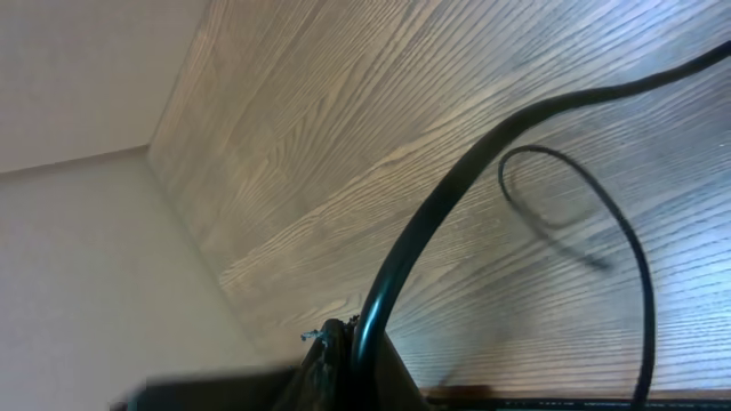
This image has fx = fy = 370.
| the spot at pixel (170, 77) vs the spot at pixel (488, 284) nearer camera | The spot at pixel (488, 284). |
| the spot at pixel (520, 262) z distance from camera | 42.2 cm. |
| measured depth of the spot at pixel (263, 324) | 89.8 cm. |
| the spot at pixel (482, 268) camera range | 45.7 cm. |
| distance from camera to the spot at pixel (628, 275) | 35.6 cm. |
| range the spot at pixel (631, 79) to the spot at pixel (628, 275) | 18.4 cm. |
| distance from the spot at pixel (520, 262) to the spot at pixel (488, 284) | 5.6 cm. |
